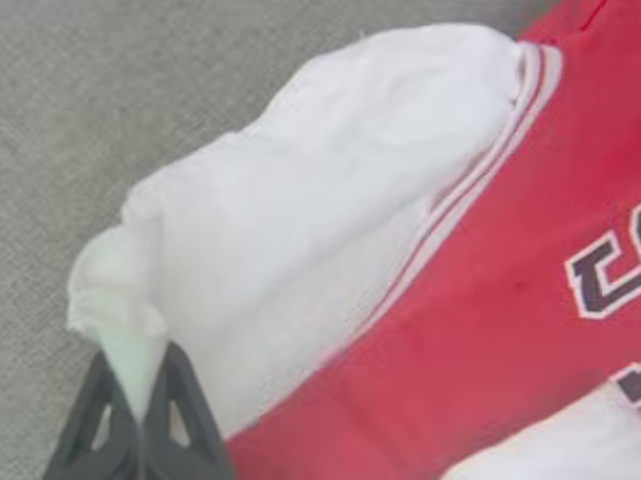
As the crow flies, the surface at <20, 348> to the surface at <19, 4> is 0.139 m.
The distance separating the surface at <436, 269> and the surface at <4, 270> is roughly 0.154 m.
The distance from the camera to the surface at <4, 270> is 0.217 m.
From where the picture was taken, the surface at <20, 348> is about 0.210 m away.
Looking through the camera, the surface at <19, 4> is about 0.250 m away.
